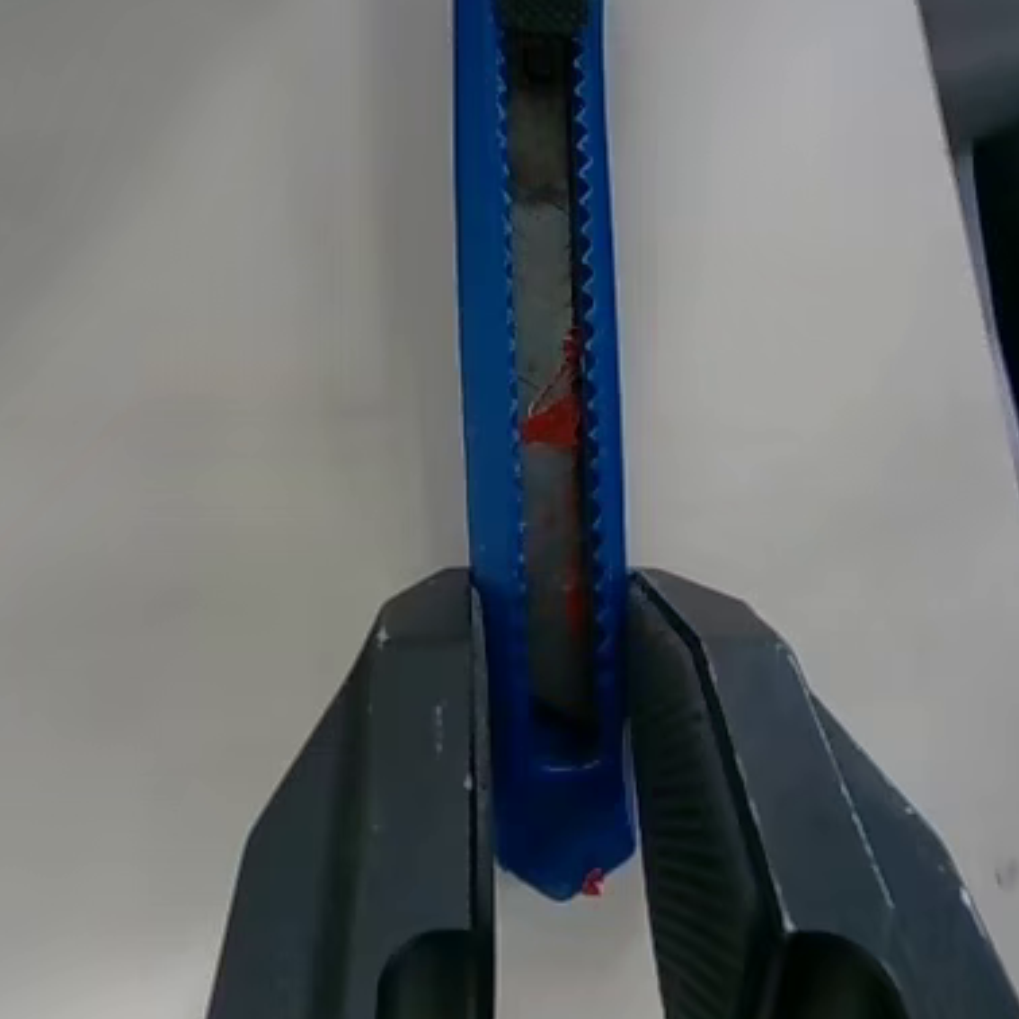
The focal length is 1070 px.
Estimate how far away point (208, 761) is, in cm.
10.2
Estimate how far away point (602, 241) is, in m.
0.10
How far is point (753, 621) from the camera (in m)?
0.08
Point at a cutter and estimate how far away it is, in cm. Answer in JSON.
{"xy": [540, 362], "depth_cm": 10.0}
